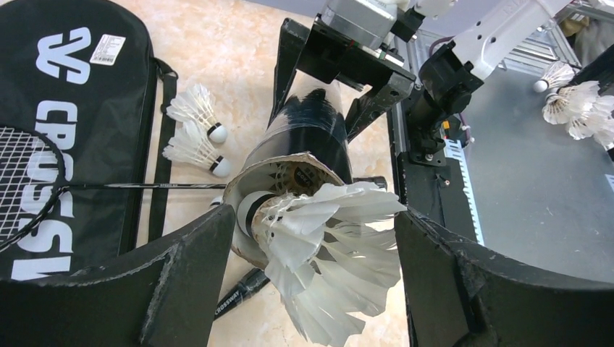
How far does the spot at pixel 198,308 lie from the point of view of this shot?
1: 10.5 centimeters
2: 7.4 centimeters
1: 10.5 centimeters

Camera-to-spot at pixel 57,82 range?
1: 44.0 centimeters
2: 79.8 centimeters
1: 44.0 centimeters

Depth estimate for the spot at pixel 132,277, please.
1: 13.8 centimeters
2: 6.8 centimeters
2: 6.8 centimeters

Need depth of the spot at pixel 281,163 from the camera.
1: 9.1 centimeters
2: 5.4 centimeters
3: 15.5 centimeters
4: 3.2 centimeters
3: 15.5 centimeters

